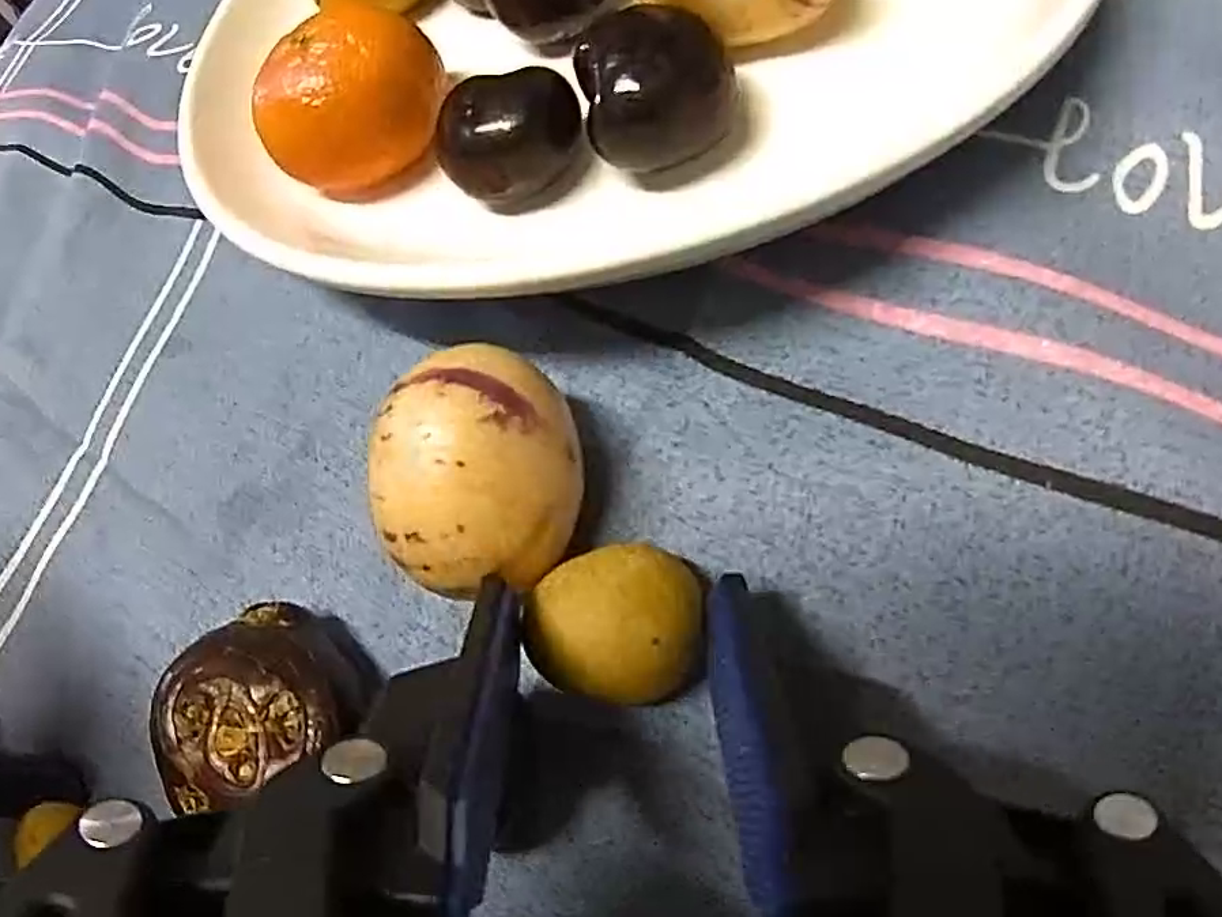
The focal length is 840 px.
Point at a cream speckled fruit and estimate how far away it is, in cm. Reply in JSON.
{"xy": [474, 468], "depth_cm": 12.0}
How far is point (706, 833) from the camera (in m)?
0.115
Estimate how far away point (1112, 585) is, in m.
0.108
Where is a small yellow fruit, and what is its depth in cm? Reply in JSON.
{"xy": [614, 623], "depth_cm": 11.6}
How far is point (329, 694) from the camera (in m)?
0.130
